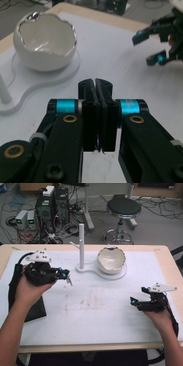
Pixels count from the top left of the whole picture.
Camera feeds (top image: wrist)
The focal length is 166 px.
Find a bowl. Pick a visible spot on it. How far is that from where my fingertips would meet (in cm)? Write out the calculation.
Where the fingertips would meet: at (93, 102), depth ≈ 11.4 cm
Bowl: at (45, 41), depth ≈ 39.7 cm
Forward = object depth - fingertip depth = 39.7 - 11.4 = 28.3 cm
Right of the fingertips ≈ -9.0 cm
Down from the fingertips ≈ -12.8 cm
Straight-line distance = √(forward² + right² + down²) = √(28.3² + (-9.0)² + (-12.8)²) = 32.3 cm
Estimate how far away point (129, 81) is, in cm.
38.8
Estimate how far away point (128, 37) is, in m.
0.51
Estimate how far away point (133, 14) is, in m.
2.00
